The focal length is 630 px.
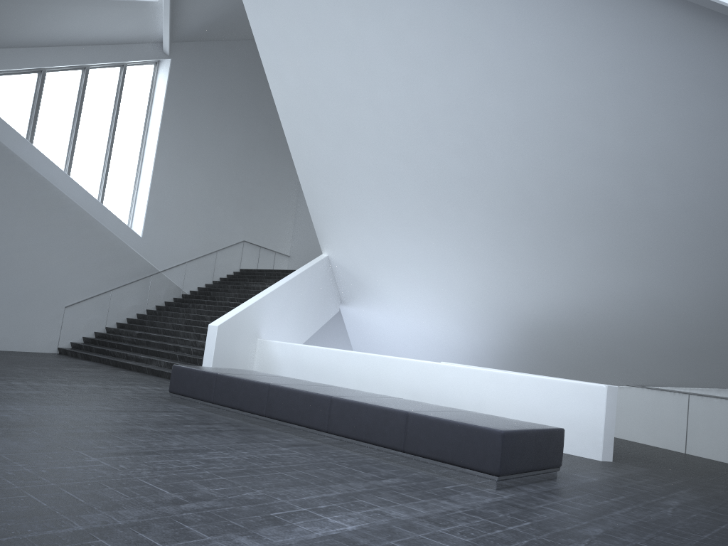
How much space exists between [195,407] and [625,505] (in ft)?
19.7

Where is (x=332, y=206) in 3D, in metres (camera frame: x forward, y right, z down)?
(16.28, -0.82, -1.72)

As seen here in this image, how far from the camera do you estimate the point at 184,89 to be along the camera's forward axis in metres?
20.9

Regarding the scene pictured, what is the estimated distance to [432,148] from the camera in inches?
476

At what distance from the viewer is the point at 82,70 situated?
58.9 ft

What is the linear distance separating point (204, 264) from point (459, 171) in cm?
1286

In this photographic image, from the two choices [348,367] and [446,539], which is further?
[348,367]

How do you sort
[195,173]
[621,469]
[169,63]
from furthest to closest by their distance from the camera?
[195,173]
[169,63]
[621,469]

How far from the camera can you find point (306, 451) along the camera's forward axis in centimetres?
692

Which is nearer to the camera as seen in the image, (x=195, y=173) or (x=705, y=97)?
(x=705, y=97)

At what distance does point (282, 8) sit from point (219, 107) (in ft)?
35.7

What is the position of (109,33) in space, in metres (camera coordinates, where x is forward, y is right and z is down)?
(17.41, -7.04, -6.61)

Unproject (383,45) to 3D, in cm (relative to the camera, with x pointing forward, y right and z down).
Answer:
(1115, 35, -402)

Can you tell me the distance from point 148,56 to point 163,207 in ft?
15.2

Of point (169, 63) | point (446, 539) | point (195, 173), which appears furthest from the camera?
point (195, 173)

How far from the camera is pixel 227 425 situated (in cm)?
806

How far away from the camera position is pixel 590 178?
10.0 m

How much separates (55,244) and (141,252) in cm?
305

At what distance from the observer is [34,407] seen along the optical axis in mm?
7571

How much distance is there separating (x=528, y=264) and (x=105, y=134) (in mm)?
13319

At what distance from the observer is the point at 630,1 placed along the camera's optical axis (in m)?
7.77

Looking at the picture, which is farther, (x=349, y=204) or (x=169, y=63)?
(x=169, y=63)

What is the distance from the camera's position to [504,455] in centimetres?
612
